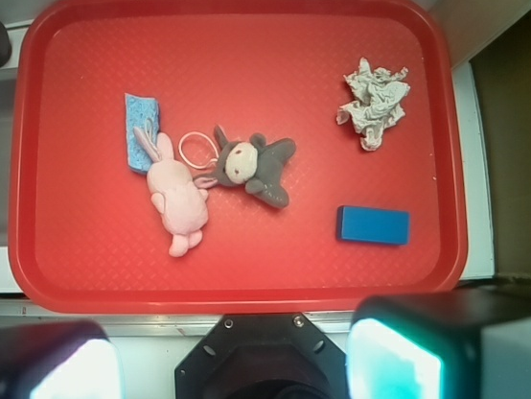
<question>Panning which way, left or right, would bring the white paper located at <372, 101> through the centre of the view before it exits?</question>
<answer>Right.</answer>
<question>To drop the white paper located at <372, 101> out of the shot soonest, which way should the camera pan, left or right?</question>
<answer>Left.</answer>
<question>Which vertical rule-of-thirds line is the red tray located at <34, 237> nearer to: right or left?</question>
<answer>Left.</answer>
